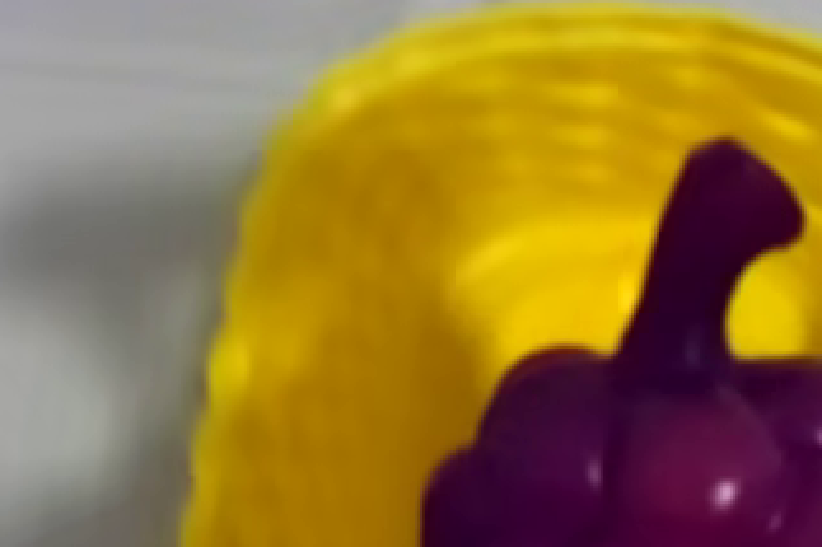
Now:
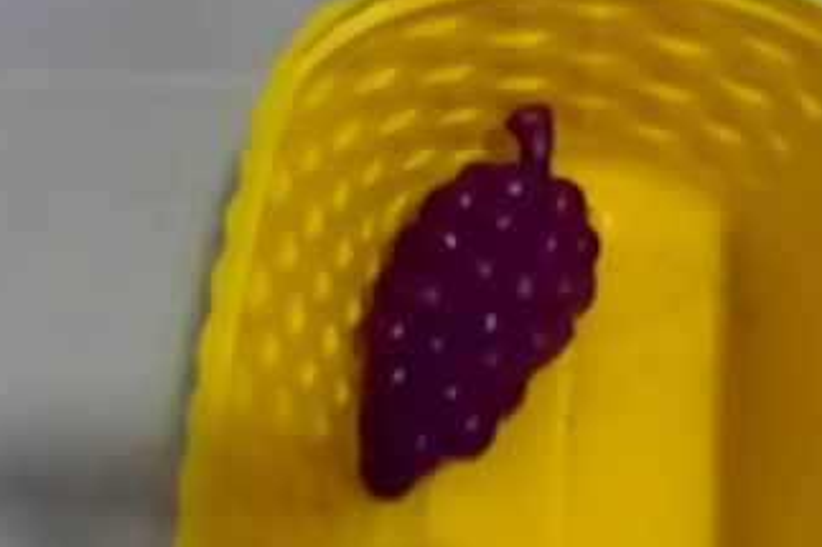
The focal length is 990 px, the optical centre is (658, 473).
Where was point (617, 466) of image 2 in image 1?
out of view
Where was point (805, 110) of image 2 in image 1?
out of view
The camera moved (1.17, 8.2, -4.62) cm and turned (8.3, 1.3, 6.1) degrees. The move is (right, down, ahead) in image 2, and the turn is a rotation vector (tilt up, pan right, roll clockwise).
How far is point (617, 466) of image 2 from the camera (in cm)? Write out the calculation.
In image 1: out of view, so can't triangulate
Estimated depth ≈ 34.8 cm
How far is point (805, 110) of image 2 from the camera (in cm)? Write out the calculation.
In image 1: out of view, so can't triangulate
Estimated depth ≈ 30.7 cm
